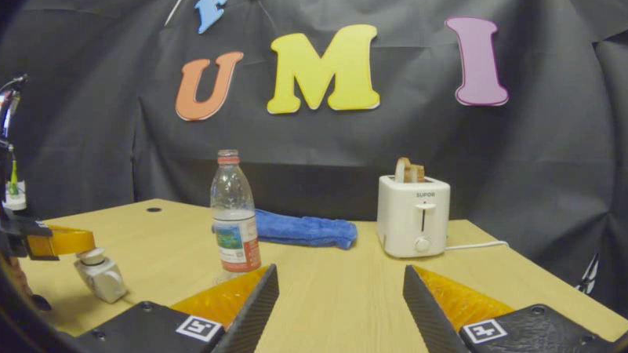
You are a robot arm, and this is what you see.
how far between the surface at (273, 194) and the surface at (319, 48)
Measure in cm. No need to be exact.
55 cm
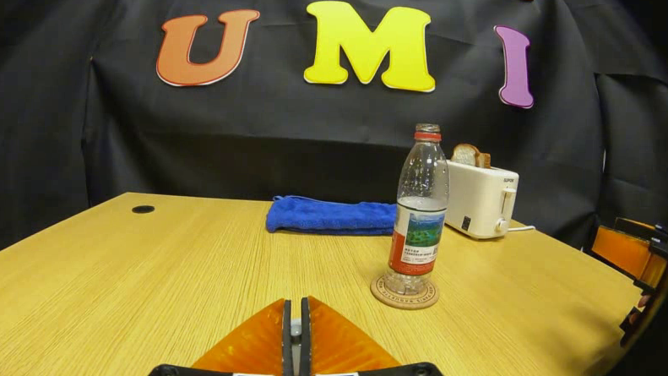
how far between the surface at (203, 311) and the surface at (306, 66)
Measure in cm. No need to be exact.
63 cm
